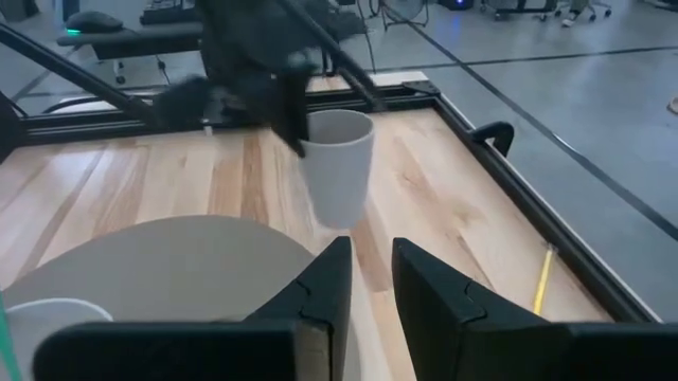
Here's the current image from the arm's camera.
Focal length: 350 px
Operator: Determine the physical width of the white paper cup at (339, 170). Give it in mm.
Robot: 70 mm
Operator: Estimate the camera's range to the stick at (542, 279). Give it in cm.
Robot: 35.7 cm
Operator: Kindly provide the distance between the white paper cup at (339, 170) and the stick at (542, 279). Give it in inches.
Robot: 9.5 in
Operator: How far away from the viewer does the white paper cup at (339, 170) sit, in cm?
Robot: 33.2 cm
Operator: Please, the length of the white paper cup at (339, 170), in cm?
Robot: 13.3 cm
